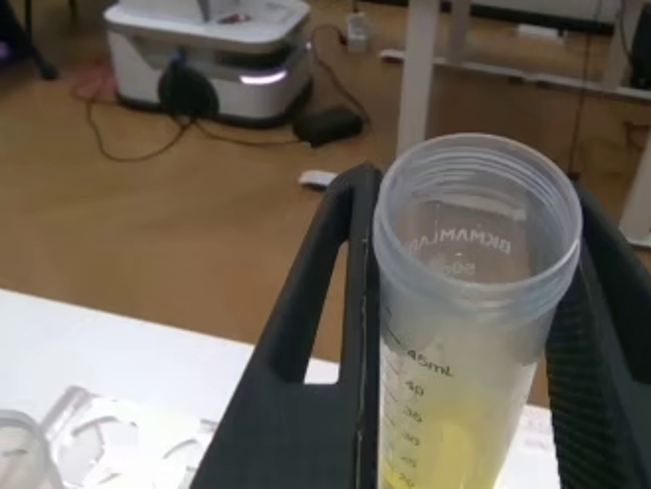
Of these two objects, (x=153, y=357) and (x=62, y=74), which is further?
(x=62, y=74)

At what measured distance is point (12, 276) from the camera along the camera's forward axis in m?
1.503

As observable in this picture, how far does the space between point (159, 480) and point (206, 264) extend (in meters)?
1.258

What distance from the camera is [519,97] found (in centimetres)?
226.4

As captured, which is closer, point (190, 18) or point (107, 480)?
point (107, 480)

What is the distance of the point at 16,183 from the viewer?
1.795m

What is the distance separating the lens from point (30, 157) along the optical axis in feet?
6.213

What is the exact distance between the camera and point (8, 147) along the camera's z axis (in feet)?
6.367

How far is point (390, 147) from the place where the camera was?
196.5cm

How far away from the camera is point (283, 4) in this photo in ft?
6.950

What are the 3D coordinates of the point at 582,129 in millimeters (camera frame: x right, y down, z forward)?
(876, -390, 2080)

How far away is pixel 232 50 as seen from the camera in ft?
6.217

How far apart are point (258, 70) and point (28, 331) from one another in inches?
66.02

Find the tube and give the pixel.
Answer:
(469, 321)

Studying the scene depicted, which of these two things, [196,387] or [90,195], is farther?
[90,195]

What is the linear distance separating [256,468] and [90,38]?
2780 mm

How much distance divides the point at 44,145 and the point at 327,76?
38.15 inches

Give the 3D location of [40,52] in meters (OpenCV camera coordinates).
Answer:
(-0.951, -0.651, 2.270)
